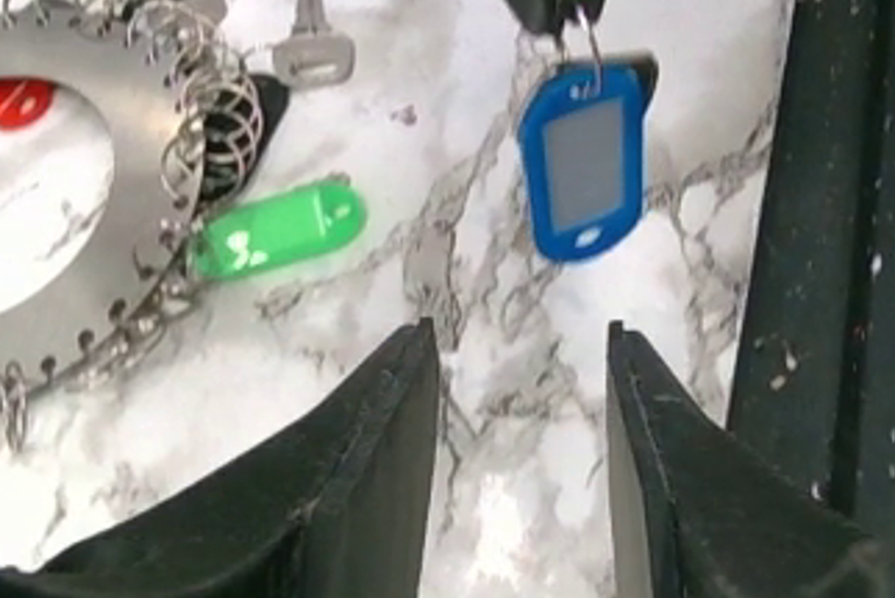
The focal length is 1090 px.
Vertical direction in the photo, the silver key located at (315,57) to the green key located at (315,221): down.
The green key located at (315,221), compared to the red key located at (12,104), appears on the right side in the image.
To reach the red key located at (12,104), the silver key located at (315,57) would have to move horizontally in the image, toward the left.
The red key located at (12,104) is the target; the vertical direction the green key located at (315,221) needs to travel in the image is up.
